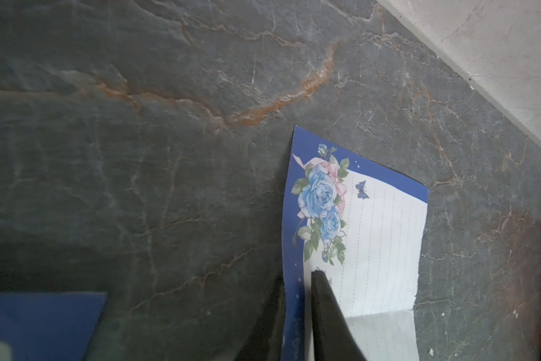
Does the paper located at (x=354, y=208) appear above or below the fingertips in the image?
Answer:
above
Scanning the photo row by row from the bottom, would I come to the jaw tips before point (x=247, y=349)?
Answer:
no
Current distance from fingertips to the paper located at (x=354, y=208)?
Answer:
5.1 cm
